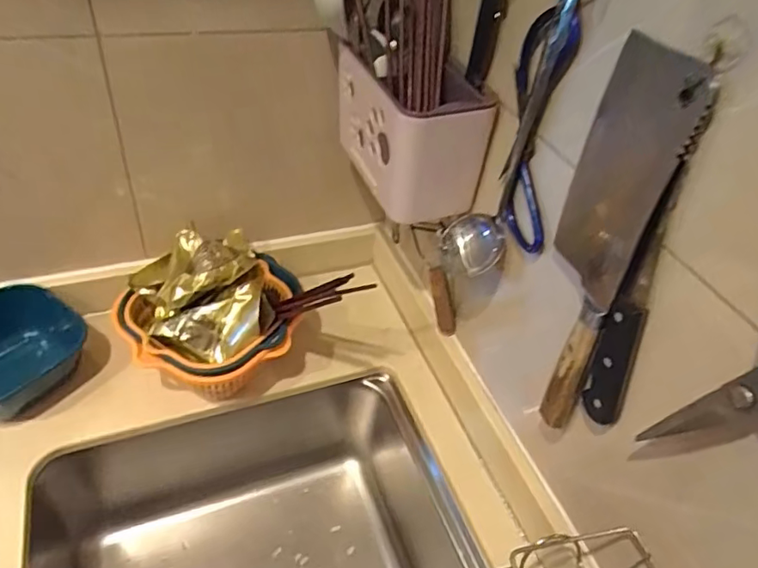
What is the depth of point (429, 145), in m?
0.537
